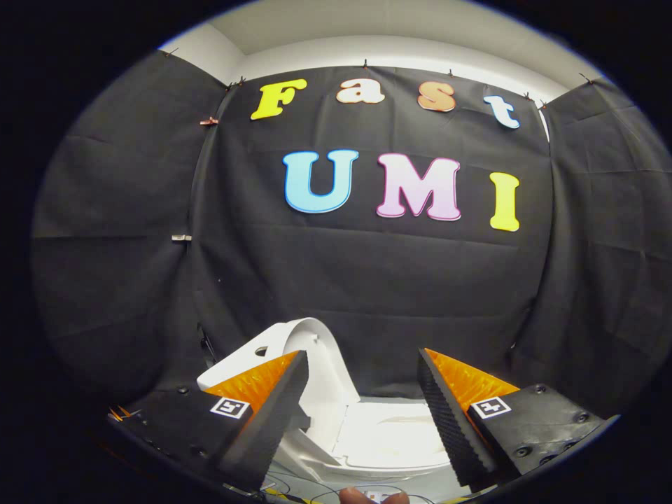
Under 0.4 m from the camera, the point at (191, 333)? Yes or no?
no
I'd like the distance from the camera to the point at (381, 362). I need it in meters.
roughly 0.878 m
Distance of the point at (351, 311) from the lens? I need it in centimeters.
roughly 88.0 cm
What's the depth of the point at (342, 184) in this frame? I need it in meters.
roughly 0.867 m
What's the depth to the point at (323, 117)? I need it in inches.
roughly 35.2 in
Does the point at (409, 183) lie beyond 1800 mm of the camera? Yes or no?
no
